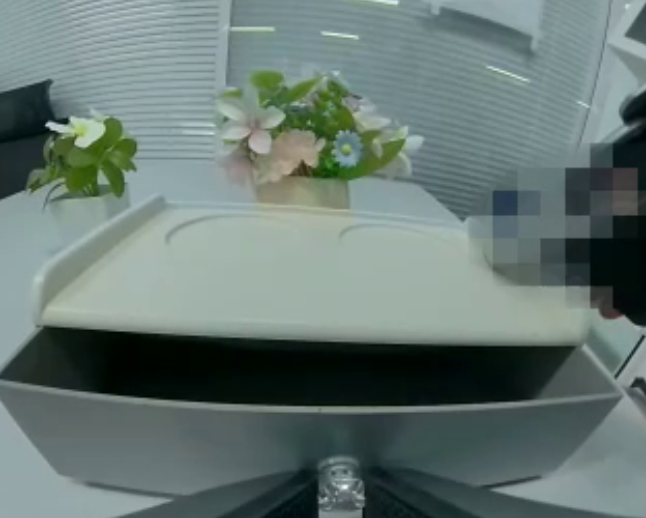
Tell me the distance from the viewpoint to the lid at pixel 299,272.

It's about 14 centimetres away.

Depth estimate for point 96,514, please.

Close to 8 centimetres.

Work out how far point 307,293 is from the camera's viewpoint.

Roughly 13 centimetres.

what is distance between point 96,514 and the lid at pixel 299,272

approx 14 centimetres

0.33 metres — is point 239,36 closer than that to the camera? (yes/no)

no

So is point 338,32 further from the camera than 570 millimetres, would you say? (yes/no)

yes

